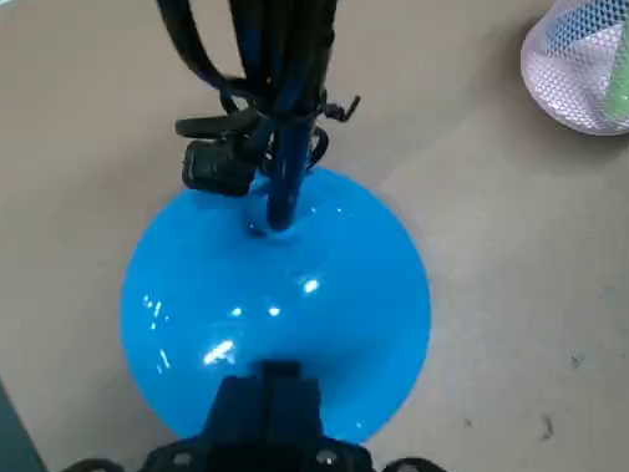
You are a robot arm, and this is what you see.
The estimated depth of pixel (567, 330) from the camera is 23 centimeters.
Pixel (24, 424) is at a depth of 20 centimeters.
Of pixel (239, 436) and pixel (368, 295), the one in front from the camera's view is pixel (239, 436).
Judging by eye, pixel (217, 187) is 18 centimeters from the camera.
